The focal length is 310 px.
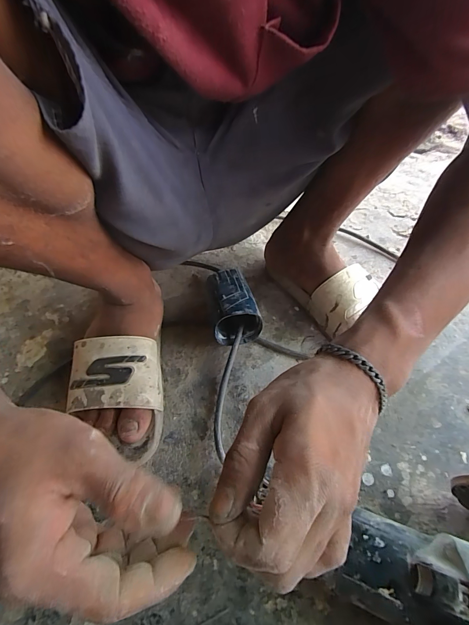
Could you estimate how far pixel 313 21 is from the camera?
0.198 meters

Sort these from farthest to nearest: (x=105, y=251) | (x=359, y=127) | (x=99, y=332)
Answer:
1. (x=99, y=332)
2. (x=359, y=127)
3. (x=105, y=251)

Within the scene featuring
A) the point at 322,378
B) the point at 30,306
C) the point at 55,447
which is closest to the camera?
the point at 55,447

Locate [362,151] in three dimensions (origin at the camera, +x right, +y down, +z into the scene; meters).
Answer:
(0.135, -0.170, 0.326)

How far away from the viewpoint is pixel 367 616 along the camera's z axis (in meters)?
0.246

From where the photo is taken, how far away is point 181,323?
444mm

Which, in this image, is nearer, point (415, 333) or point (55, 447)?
point (55, 447)

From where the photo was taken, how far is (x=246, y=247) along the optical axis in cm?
54.2

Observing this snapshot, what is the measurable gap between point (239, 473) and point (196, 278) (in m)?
0.375

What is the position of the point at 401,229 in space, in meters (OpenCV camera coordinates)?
(0.313, -0.156, 0.579)

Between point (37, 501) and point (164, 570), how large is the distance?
0.070 meters

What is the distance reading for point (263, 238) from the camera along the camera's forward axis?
577 mm

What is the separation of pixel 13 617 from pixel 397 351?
37.1 cm

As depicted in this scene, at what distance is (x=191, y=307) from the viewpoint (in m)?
0.466

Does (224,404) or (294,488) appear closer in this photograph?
(294,488)

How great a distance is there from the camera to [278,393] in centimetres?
18.3

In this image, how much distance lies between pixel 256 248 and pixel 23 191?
1.344 feet

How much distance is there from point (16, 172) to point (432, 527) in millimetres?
407

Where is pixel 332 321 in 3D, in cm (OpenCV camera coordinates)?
(12.6, 1.2, 39.9)

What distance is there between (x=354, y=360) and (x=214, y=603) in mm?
235

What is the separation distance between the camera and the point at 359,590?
221 millimetres

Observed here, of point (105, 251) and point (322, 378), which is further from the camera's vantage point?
point (105, 251)

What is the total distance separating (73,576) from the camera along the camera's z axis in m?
0.131
